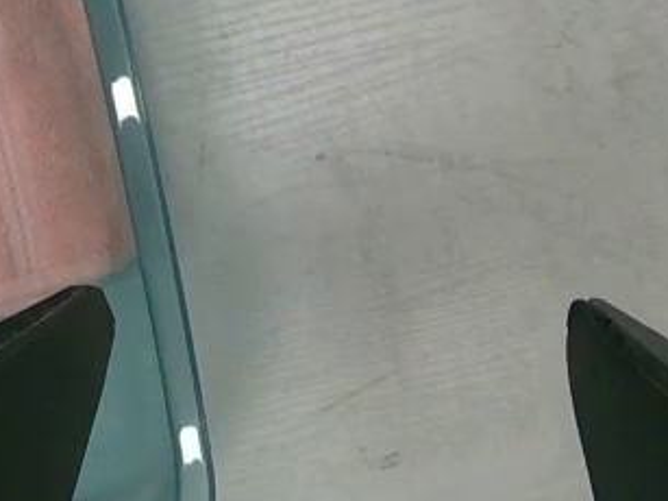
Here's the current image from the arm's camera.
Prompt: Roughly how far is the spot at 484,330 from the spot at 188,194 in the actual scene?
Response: ~13.3 cm

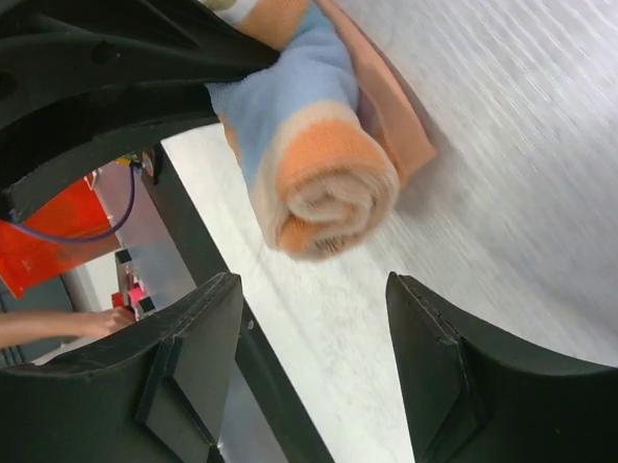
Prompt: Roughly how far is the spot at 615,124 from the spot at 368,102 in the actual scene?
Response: ~8.9 cm

